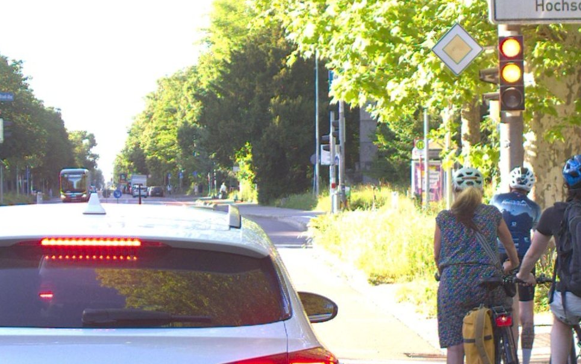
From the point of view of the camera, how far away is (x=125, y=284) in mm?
6426

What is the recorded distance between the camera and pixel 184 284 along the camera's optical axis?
21.1 ft

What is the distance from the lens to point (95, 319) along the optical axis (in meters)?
6.20

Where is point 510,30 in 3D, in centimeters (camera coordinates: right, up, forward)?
(258, 176, 2444)

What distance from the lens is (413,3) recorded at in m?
23.6

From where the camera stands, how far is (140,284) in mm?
6423

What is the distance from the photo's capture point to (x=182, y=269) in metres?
6.48

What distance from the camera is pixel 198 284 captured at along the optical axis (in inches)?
254

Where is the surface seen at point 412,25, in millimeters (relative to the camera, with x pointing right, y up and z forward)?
(1414, 1806, 24097)

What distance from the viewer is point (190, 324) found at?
6.18 metres

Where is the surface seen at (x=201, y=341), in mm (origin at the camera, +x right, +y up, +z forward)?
(-268, -476, 6195)

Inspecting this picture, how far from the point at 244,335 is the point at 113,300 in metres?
0.44

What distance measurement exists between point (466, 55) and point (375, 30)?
165 cm

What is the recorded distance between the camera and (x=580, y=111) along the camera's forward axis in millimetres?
25891
